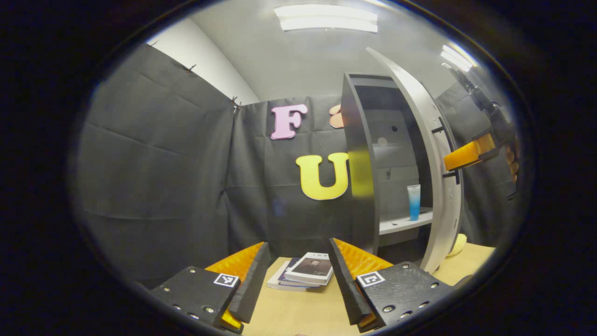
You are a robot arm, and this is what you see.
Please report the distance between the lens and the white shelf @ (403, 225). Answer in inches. Approximately 14.1 in
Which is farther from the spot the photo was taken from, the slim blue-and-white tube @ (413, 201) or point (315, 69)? Point (315, 69)
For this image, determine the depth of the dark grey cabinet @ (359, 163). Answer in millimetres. Approximately 528 mm
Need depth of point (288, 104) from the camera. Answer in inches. Approximately 45.9 in
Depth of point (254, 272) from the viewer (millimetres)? Approximately 85 mm
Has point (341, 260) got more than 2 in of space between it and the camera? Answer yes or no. Yes
